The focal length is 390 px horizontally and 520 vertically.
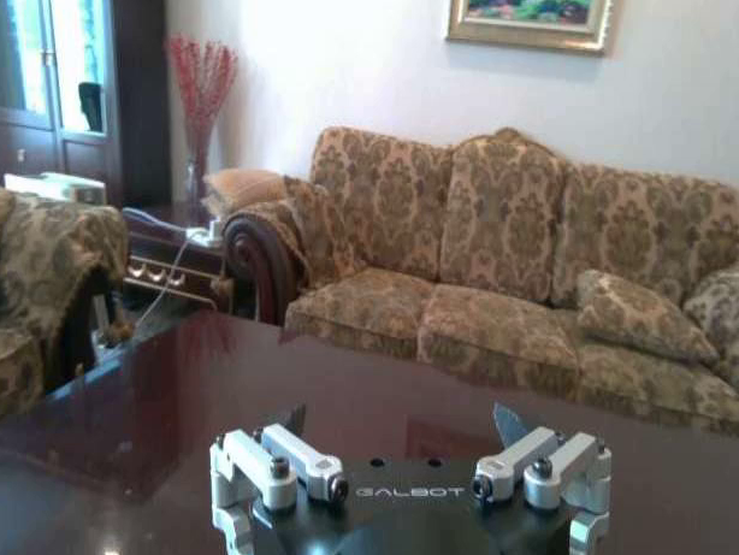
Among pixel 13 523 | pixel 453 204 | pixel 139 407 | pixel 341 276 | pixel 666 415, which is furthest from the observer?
pixel 453 204

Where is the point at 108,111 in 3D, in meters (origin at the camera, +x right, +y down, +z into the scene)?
(-1.525, -0.729, 2.312)

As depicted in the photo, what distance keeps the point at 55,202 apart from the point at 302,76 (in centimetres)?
148.5

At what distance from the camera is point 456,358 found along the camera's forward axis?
139.5 cm

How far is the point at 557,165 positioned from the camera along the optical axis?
1.880 metres

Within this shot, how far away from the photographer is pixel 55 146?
8.119 feet

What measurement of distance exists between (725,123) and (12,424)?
2.750 m

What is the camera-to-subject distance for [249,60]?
98.09 inches

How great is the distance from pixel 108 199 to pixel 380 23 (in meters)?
1.804

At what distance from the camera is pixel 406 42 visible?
2228 millimetres

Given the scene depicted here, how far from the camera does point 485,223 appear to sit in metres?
1.928

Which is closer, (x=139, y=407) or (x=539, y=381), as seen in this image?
(x=139, y=407)

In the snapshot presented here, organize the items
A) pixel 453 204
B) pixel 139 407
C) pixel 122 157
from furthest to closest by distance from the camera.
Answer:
pixel 122 157 > pixel 453 204 > pixel 139 407

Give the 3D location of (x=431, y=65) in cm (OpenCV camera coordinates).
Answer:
(35.1, -89.6, 220.7)

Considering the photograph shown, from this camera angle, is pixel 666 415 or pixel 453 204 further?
pixel 453 204

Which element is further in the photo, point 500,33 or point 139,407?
point 500,33

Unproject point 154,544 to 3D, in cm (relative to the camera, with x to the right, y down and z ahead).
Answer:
(-28.5, 26.6, 51.5)

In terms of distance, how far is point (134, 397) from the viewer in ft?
2.596

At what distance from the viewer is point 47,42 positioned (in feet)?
7.620

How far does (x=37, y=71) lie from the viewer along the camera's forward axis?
2415 millimetres

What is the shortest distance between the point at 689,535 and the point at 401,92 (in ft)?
6.631

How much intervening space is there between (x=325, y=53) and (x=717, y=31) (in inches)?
78.64

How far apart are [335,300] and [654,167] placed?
5.673 feet
